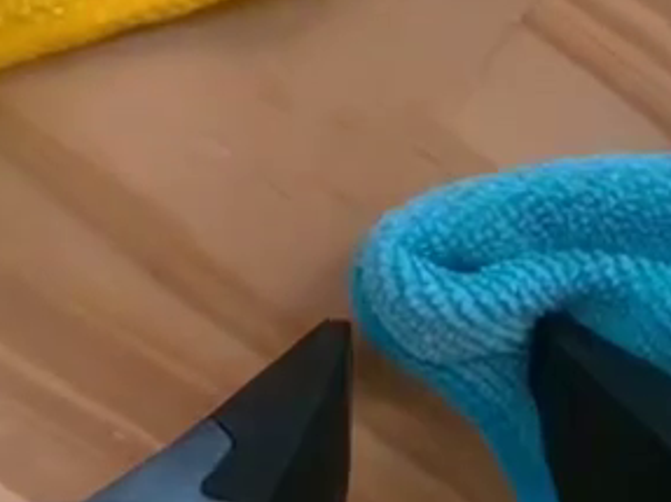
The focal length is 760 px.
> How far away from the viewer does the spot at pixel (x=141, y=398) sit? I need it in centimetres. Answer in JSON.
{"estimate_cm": 12}
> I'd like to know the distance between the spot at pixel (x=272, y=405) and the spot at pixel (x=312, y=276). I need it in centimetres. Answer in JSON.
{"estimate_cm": 4}
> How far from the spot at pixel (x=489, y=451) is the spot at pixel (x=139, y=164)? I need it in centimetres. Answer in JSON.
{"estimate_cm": 7}
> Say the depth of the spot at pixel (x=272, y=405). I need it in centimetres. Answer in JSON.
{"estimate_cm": 8}
